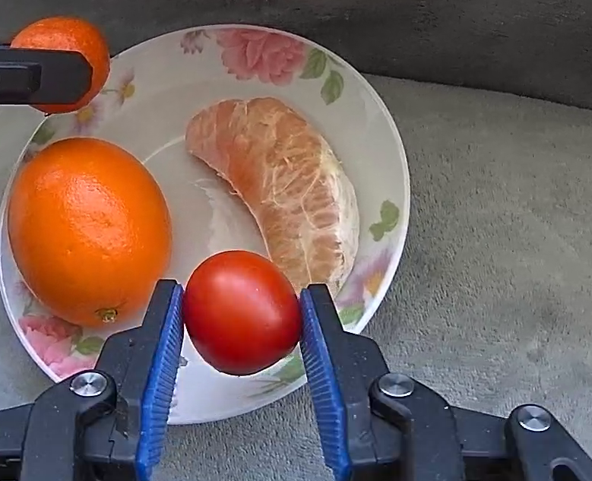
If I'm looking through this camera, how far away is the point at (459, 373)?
I'd say 16.9 centimeters.
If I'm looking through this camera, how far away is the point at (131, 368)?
I'd say 8.4 centimeters.
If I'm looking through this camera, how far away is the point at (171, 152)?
I'd say 21.8 centimeters.
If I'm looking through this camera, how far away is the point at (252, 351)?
I'd say 11.1 centimeters.
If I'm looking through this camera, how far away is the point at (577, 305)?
I'd say 16.9 centimeters.
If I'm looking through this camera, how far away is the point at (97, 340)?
I'd say 17.3 centimeters.
